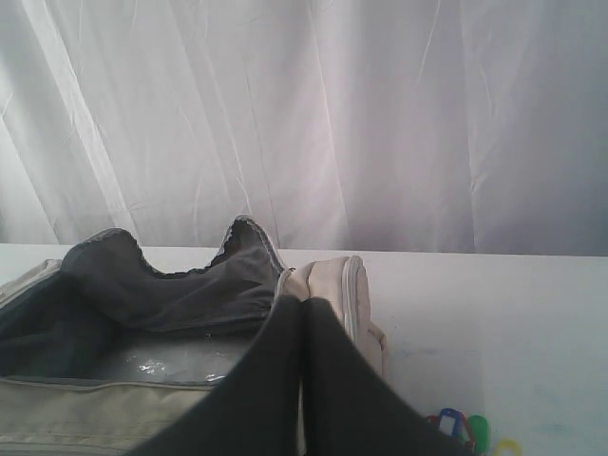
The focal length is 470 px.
Do you think the spot at pixel [222, 276] or the spot at pixel [386, 68] is closer to the camera?
the spot at pixel [222, 276]

Do you think the spot at pixel [174, 307] or the spot at pixel [467, 260] is closer to the camera?
the spot at pixel [174, 307]

Do you think the spot at pixel [268, 282] or the spot at pixel [560, 145] is closer to the camera?
the spot at pixel [268, 282]

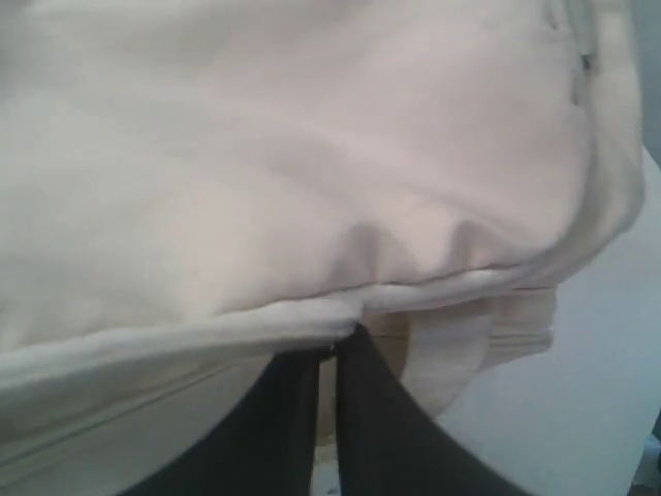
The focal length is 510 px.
Do you think the spot at pixel [371, 429] or the spot at pixel [514, 376] is closer to the camera?
the spot at pixel [371, 429]

Do you think the spot at pixel [555, 469] or the spot at pixel [656, 273] is closer to the camera?
the spot at pixel [555, 469]

